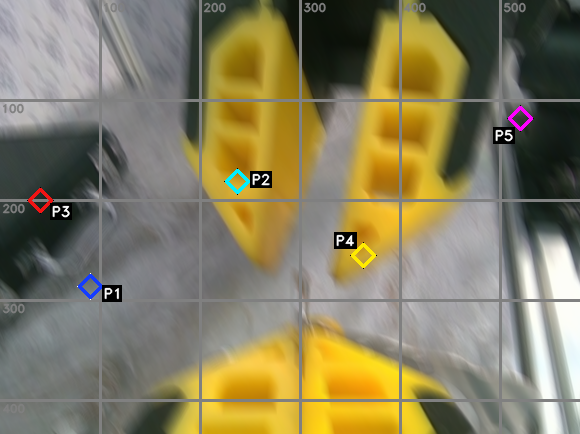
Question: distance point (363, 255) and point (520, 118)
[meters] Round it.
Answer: About 0.45 metres.

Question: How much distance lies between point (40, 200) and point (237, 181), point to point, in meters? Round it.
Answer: Roughly 0.38 metres.

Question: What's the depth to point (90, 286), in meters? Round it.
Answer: Its depth is about 0.36 metres.

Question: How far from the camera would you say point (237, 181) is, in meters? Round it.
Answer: It's 0.09 metres away.

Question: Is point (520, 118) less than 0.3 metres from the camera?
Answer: No

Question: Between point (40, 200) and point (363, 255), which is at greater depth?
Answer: Point (40, 200) sits farther back.

